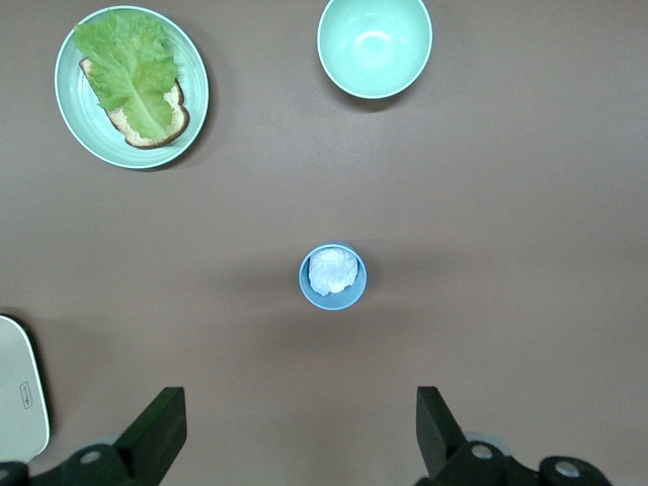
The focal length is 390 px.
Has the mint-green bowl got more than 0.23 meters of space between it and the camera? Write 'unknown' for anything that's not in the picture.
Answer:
Yes
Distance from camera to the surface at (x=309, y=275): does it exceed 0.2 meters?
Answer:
Yes
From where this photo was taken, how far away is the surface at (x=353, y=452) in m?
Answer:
0.610
